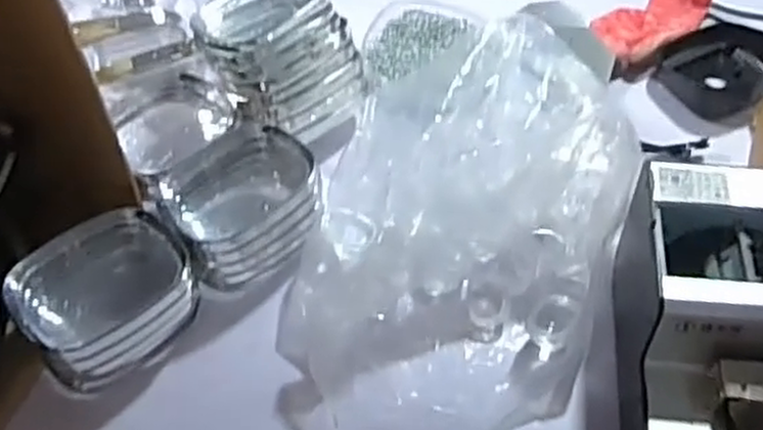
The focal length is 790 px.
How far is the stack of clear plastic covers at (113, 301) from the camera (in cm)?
59.1
